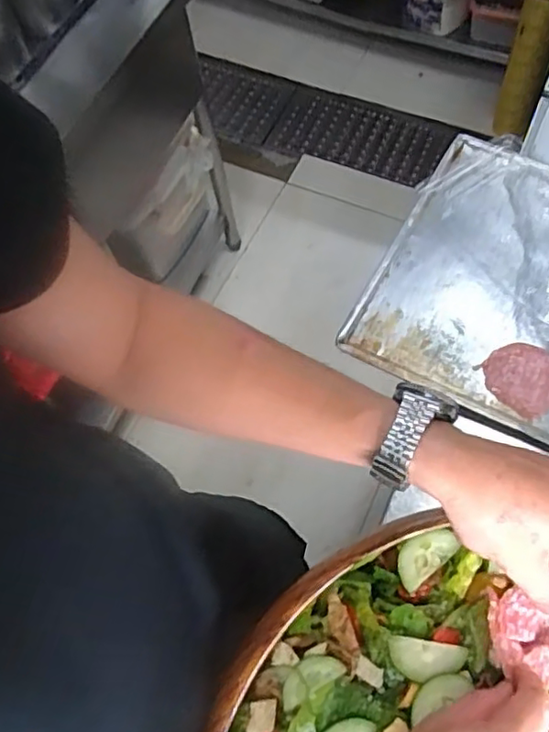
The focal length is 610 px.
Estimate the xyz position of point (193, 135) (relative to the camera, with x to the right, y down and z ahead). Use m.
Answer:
(-0.171, -0.521, 1.404)

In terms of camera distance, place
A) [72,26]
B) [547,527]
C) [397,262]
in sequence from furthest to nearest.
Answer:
[72,26], [397,262], [547,527]

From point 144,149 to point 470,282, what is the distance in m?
1.460

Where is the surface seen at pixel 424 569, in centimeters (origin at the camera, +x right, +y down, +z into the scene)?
(10.1, 13.3, 39.8)

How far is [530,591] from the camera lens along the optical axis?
339mm

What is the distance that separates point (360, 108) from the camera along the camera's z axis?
1.994 metres

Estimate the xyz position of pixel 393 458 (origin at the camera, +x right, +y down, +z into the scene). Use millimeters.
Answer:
(68, 51, 335)

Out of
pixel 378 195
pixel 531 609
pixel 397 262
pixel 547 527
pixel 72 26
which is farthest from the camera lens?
pixel 378 195

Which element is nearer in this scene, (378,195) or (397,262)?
(397,262)

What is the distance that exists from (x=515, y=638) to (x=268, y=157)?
186.0 centimetres

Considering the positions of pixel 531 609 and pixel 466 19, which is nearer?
pixel 531 609

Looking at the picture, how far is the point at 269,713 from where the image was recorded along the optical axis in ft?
1.232

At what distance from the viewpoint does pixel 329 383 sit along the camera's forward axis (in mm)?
374

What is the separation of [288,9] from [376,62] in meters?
0.354

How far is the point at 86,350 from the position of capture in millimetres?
367

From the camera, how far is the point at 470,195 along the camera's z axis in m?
0.666

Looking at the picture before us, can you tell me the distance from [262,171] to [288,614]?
1713 millimetres

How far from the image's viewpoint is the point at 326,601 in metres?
0.403

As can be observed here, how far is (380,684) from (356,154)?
1.846m

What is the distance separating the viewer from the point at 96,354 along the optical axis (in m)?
0.372

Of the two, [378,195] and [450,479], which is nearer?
[450,479]

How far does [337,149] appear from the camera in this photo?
6.571 feet

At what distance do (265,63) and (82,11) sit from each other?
147.5cm
